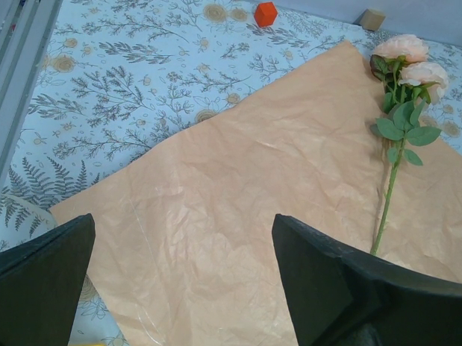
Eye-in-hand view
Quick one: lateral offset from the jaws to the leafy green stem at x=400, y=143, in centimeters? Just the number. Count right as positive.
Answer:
30.9
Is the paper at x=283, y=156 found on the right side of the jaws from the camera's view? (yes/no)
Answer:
Yes.
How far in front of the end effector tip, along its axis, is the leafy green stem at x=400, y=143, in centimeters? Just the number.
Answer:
25.6
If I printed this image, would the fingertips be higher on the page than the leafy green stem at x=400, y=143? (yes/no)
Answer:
No.
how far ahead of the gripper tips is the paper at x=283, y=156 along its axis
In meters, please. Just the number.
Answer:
0.232
